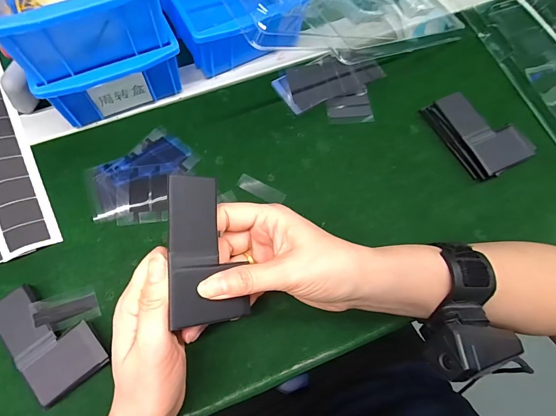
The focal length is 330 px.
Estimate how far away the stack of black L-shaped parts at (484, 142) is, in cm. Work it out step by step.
Edges: (448, 94), (510, 168)
Real size ≈ 10.1 cm
Size in the image = √((510 - 448)² + (168 - 94)²) = 97 px
Depth = focal length × real size / size in the image = 330 × 10.1 / 97 = 34.4 cm
